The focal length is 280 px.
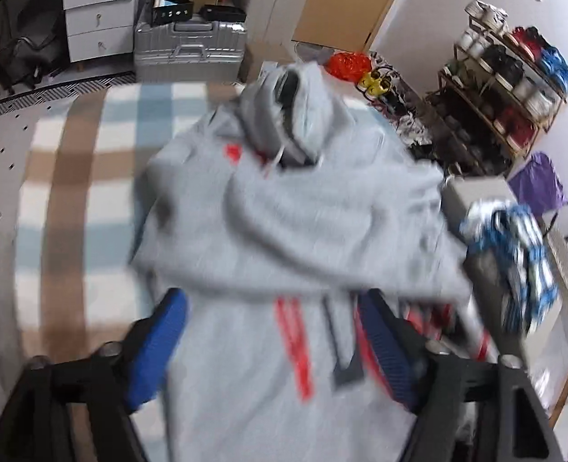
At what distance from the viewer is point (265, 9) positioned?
3.439 feet

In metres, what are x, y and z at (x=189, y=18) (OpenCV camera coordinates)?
(-0.373, -0.853, 0.838)

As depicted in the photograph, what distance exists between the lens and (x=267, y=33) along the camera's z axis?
1187mm

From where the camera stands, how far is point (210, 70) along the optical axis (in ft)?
3.617

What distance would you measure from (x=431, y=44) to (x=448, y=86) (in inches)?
19.76

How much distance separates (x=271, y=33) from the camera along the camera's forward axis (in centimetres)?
119.3

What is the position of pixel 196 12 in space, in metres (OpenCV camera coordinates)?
(-0.367, -0.942, 0.894)

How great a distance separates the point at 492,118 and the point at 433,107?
38.7cm

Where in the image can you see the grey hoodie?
(291, 229)

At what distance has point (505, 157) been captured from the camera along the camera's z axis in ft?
3.174

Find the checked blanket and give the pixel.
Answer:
(90, 165)

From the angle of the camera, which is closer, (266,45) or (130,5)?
(130,5)

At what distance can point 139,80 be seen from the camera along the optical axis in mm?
997

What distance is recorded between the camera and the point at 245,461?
0.635ft

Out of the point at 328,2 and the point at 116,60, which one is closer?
the point at 116,60

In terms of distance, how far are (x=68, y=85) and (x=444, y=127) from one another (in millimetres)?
1889

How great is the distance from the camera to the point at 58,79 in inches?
33.92

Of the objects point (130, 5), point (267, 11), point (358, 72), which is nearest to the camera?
point (130, 5)

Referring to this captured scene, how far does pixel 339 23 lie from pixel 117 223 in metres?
2.173
